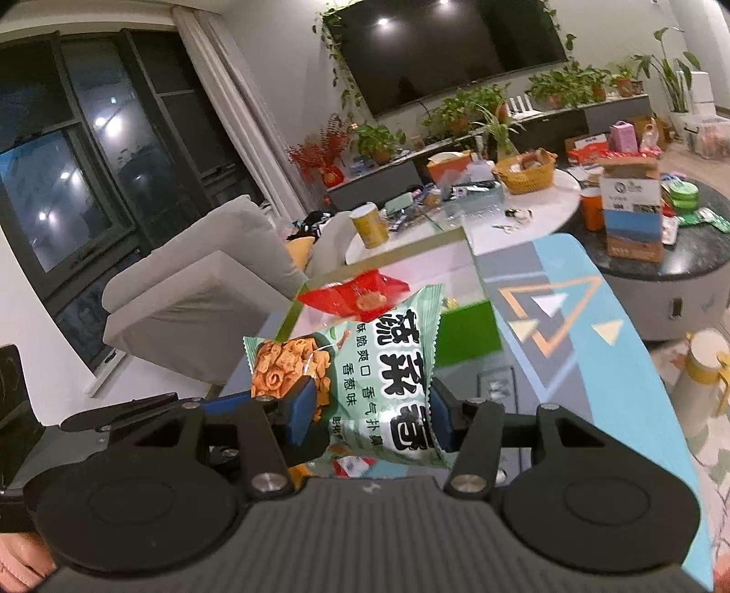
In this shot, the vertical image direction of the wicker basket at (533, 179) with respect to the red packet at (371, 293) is up.
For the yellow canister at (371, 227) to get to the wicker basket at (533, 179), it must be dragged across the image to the right.
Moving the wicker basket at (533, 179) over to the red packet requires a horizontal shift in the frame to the left.
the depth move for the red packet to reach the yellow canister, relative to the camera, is farther
